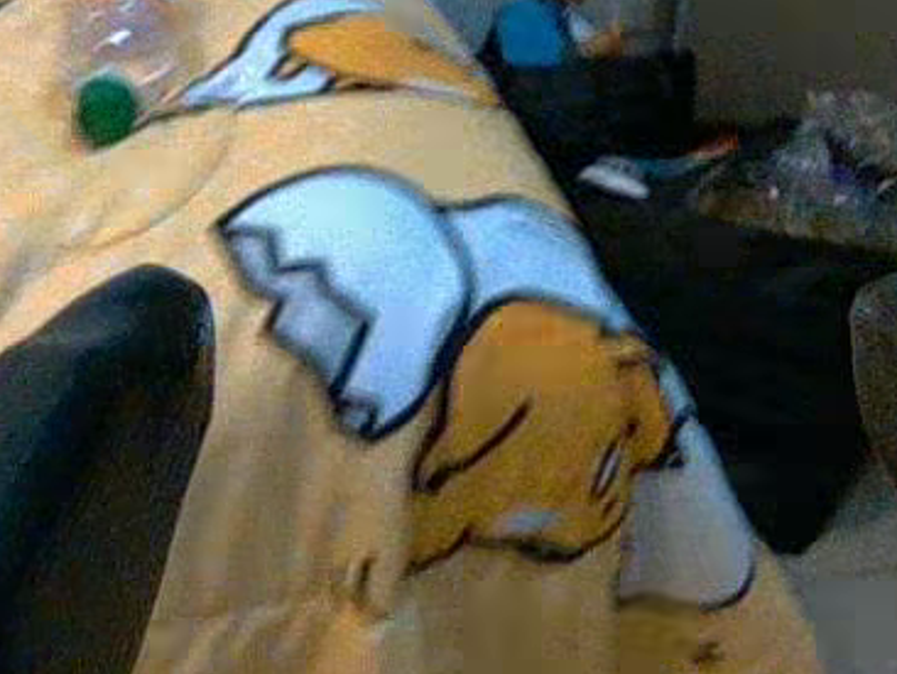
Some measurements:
**Dragging the bottle at 123,30 to the right in the image: toward the centre or away from the centre?**
Toward the centre

**Imagine arms parked at each side of the frame. Which arm, right or left, would need to stretch more to reach the bottle at 123,30?**
Right

